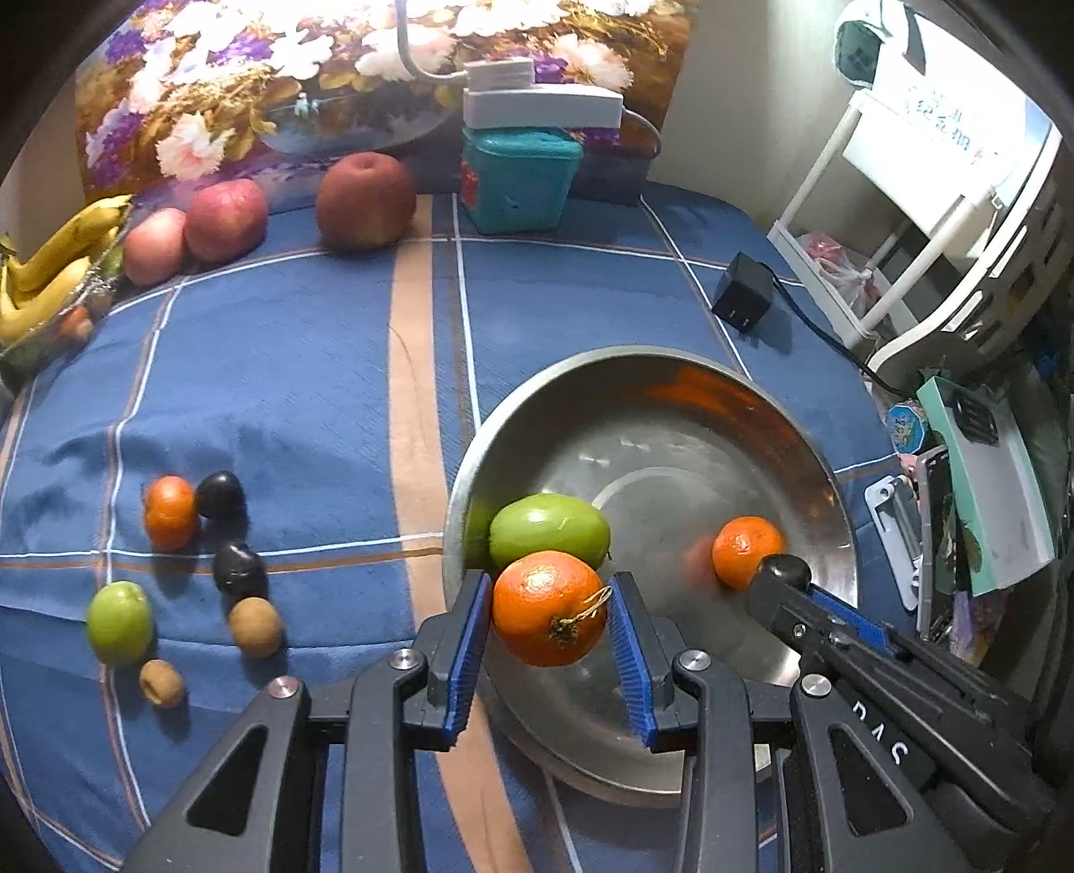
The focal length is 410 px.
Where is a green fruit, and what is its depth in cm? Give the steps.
Pixel: (538, 522)
Edge pixels: (489, 530), (609, 531)
Size in the image = √((609 - 489)² + (531 - 530)²) = 120 px
Real size ≈ 5.0 cm
Depth = focal length · real size / size in the image = 410 · 5.0 / 120 = 17.1 cm
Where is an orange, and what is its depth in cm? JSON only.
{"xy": [550, 598], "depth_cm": 10.5}
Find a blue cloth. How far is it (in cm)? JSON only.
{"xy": [255, 368], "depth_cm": 19.8}
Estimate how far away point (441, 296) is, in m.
0.245
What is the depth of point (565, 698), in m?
0.167
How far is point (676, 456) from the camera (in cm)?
23.6
